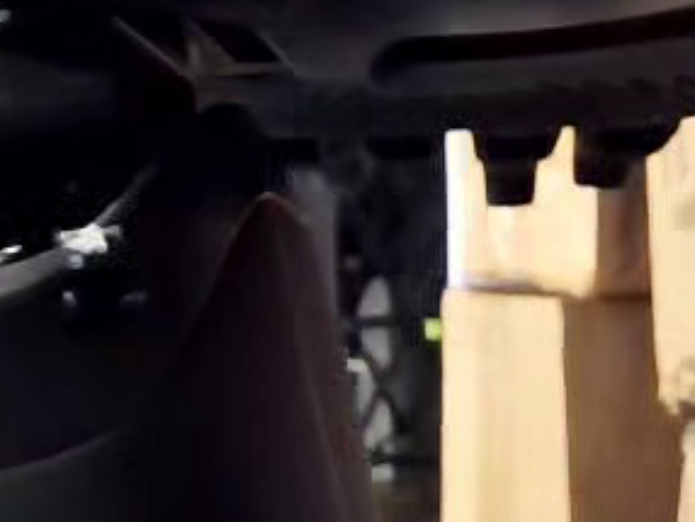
Q: Please tell me the depth of the point at x=686, y=365 as seen from the camera. (Unit: cm)
A: 26.3 centimetres
Q: depth from camera for the point at x=589, y=348
(Unit: cm)
A: 35.5 centimetres
Q: Give me the depth of the point at x=589, y=91. (Unit: cm)
A: 7.9 centimetres
Q: How far back from the lens is the point at x=555, y=13? (Unit: cm)
A: 6.2 centimetres
Q: In this picture, how far from the camera is the point at x=246, y=401? (Unit: cm)
A: 6.9 centimetres
Q: How far is the point at x=246, y=401 from the point at x=589, y=348? (Unit: cm)
A: 31.5 centimetres
Q: depth from camera for the point at x=414, y=91
(Unit: cm)
A: 8.0 centimetres
Q: If I drew a straight line from the point at x=555, y=13 to the point at x=686, y=365, how long would it be? (Unit: cm)
A: 23.4 centimetres
